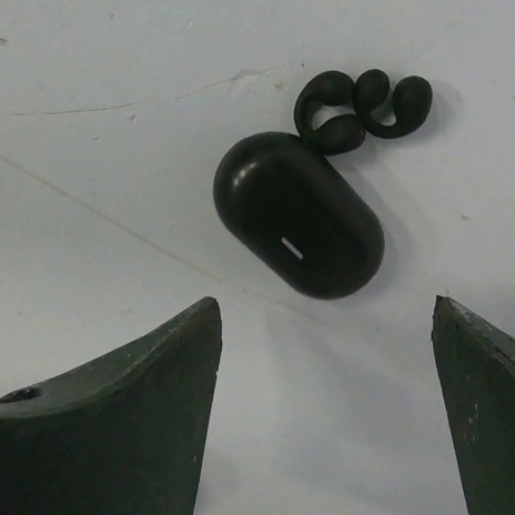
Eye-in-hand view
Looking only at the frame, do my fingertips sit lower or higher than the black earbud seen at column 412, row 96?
lower
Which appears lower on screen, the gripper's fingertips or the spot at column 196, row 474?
the spot at column 196, row 474
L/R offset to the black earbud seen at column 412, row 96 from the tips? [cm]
2.9 cm right
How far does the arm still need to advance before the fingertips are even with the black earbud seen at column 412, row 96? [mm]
around 59 mm
